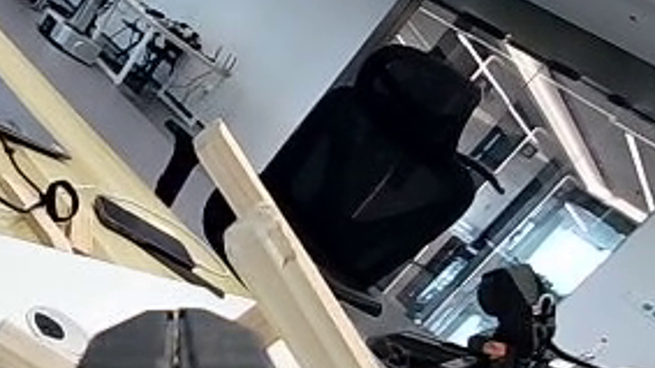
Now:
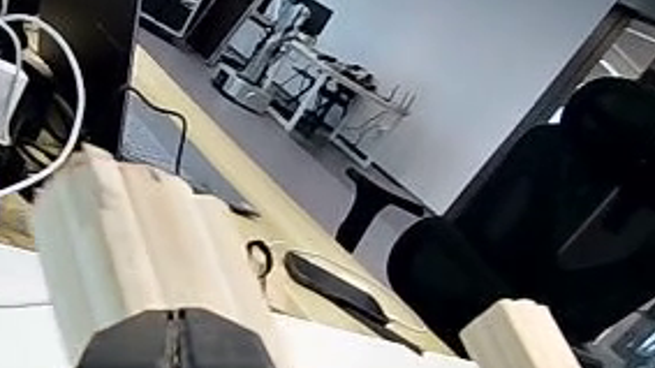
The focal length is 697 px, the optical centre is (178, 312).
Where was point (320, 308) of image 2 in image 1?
[127, 252]
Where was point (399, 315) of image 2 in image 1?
[205, 260]
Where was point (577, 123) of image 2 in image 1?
[369, 87]
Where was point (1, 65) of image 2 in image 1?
out of view
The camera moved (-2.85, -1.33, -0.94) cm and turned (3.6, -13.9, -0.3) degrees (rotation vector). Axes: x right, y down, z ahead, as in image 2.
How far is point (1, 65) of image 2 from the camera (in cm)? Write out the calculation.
Same point in image 1: out of view, so can't triangulate
Depth by eye ≈ 57.9 cm
